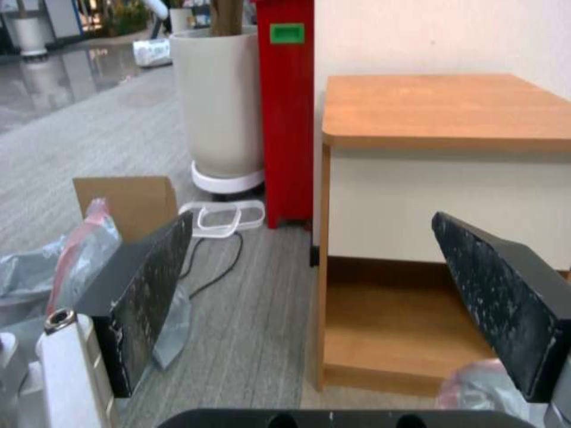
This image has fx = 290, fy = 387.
Q: Distance between the table near (x=445, y=107) and the point at (x=269, y=115) please
I need it in inches. Roughly is fine. Tell me briefly.
A: Estimated: 22 inches.
Q: How much is the distance from the point at (x=270, y=243) to the point at (x=401, y=342)? I need it in inches. Roughly is fine. Tell me briefly.
A: The distance is about 20 inches.
Q: Along the viewing direction, how far away is the point at (x=203, y=164)? I need it in inches. Roughly is fine. Tell me briefly.
A: 44 inches, roughly.
Q: I need to know: is the table near (x=445, y=107) over 27 inches from the camera? Answer yes or no.
A: no
Q: Using depth, how far is the point at (x=268, y=159) from the point at (x=267, y=230)? I need it in inches. Roughly is fine. Tell me briefly.
A: Looks like 8 inches.
